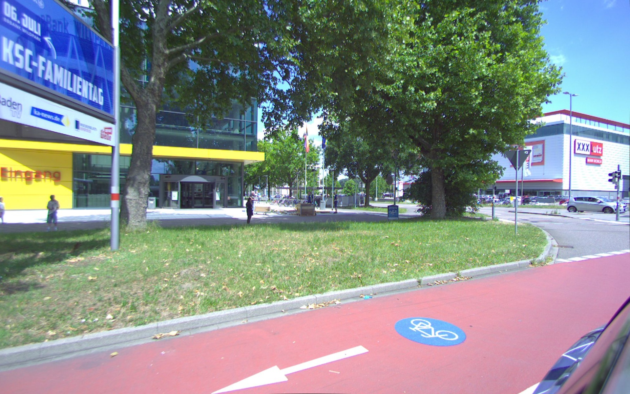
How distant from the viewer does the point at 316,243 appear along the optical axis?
26.3 ft

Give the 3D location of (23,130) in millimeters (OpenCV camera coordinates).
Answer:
(-5658, -1185, 6423)

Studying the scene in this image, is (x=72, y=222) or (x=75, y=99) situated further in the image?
(x=72, y=222)

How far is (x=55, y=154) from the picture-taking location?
2504cm

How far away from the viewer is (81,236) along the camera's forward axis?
930 centimetres

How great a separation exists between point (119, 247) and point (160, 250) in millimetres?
980

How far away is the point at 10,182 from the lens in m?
23.4

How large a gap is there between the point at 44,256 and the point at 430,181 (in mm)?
17039

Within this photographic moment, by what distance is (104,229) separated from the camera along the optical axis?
10.3m

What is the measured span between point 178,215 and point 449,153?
57.7 feet

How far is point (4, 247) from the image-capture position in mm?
7720

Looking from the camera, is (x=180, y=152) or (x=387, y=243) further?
(x=180, y=152)

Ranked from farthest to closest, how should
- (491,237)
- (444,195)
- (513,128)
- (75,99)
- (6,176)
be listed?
(6,176), (444,195), (513,128), (491,237), (75,99)

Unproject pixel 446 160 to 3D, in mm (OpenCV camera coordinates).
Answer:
(6712, -1576, 16172)

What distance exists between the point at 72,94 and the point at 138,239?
4053 mm

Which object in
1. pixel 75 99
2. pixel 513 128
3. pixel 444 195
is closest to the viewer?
pixel 75 99

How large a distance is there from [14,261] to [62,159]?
2428cm

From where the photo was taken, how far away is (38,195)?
24.4m

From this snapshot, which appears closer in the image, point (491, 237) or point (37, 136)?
point (37, 136)

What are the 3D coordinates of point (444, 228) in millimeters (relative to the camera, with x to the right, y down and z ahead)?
(4569, 1156, 11100)

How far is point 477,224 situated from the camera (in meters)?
13.4

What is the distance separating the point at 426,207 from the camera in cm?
1874

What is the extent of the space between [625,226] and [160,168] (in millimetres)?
31746
